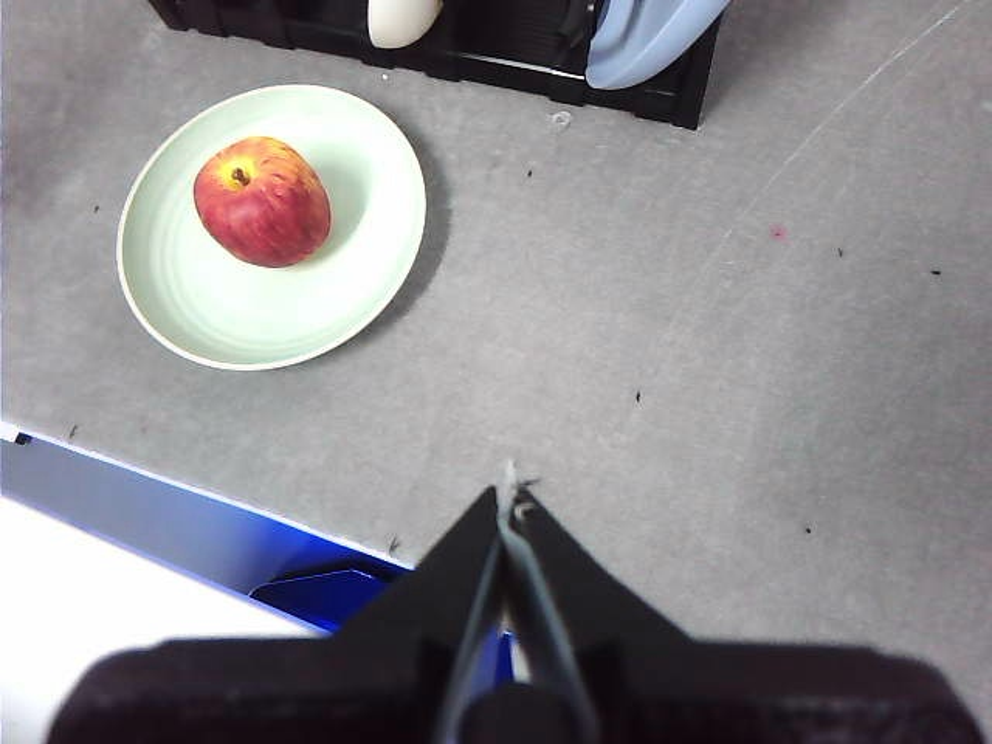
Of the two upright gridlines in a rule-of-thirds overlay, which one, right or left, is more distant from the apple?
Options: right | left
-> right
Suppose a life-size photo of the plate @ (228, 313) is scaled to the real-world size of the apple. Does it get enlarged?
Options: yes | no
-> no
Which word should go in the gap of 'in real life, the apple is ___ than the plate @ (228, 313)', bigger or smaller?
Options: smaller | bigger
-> smaller
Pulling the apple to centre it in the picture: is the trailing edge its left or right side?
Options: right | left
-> left
